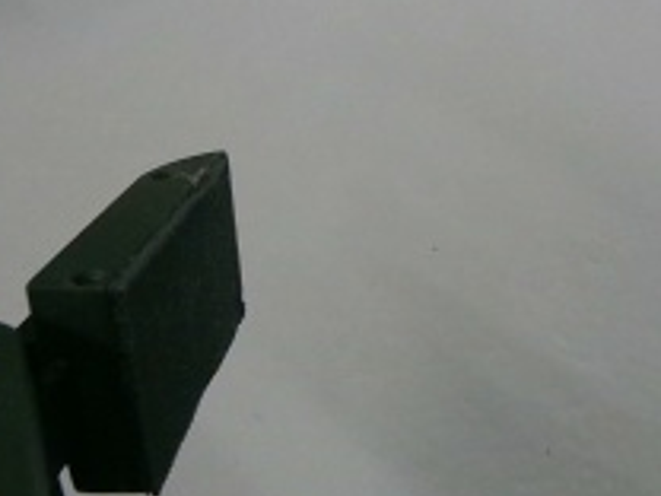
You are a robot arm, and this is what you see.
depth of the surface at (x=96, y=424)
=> About 3.2 inches.
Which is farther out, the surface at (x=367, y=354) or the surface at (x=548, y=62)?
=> The surface at (x=548, y=62).
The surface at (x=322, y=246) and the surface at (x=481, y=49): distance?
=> About 3.4 inches.
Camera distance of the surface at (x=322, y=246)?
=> About 7.4 inches.
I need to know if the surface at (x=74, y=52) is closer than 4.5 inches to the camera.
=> No.
